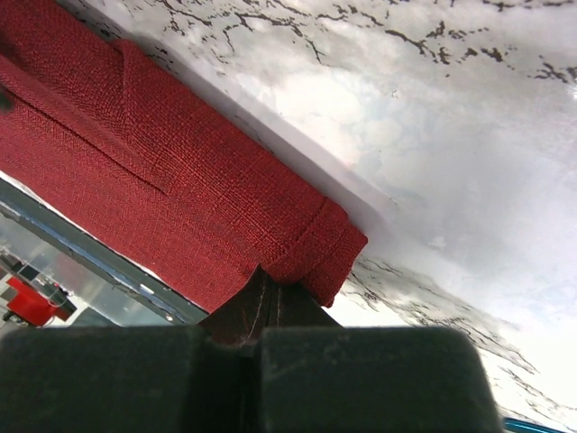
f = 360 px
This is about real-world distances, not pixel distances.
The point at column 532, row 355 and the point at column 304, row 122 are 4.6 inches apart.
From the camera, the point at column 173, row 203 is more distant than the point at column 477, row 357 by 4.4 inches.
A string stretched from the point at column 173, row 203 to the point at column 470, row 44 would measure 4.6 inches.
